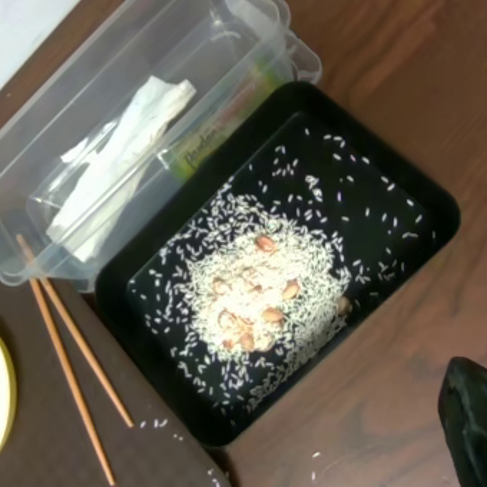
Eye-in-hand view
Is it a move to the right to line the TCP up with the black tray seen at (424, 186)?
yes
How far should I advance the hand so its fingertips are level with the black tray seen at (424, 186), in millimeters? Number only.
278
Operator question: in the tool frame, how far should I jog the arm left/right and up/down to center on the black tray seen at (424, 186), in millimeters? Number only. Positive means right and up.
173, -53
